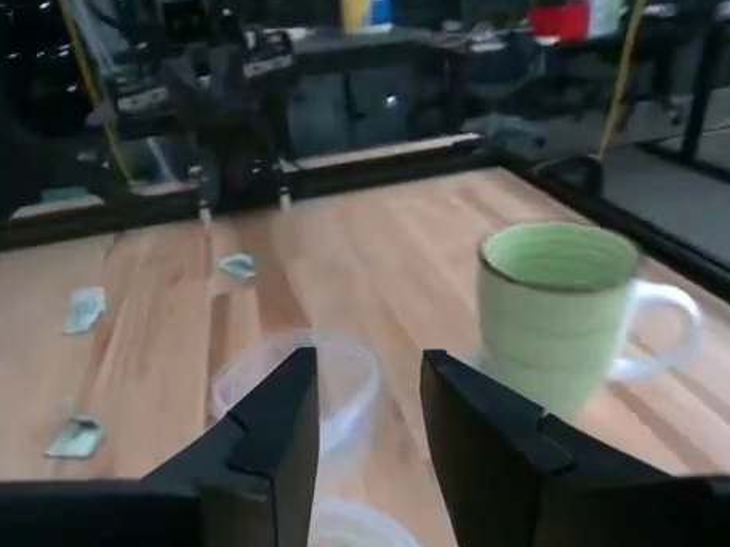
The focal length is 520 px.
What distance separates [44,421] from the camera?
1.154 feet

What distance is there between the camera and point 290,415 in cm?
7.4

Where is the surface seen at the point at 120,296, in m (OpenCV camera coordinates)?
(-0.248, 0.023, 0.508)

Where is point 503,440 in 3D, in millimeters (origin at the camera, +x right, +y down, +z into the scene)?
(18, 22, 68)

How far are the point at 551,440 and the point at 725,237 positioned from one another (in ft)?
9.609

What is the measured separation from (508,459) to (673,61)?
4.259 metres

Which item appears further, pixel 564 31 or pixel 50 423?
pixel 564 31

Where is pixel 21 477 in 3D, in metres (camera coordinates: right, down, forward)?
(-0.217, 0.129, 0.309)

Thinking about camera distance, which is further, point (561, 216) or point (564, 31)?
point (564, 31)

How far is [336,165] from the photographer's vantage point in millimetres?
773

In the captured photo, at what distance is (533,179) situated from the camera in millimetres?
687

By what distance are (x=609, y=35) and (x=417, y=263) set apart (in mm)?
2606

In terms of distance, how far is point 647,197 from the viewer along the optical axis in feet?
9.731

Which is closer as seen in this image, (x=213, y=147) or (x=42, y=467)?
(x=42, y=467)

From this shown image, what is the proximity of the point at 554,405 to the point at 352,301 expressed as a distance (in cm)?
20.4

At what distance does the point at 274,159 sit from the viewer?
0.696 m

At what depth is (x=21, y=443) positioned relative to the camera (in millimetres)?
334

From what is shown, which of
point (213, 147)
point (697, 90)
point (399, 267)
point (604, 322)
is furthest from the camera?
point (697, 90)

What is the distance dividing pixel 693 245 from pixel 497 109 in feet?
10.979

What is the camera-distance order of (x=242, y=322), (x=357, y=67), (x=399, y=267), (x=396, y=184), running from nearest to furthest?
1. (x=242, y=322)
2. (x=399, y=267)
3. (x=396, y=184)
4. (x=357, y=67)

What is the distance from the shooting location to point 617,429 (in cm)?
31.8

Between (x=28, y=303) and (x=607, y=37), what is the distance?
282.8cm

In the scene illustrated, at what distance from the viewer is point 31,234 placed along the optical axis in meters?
0.642
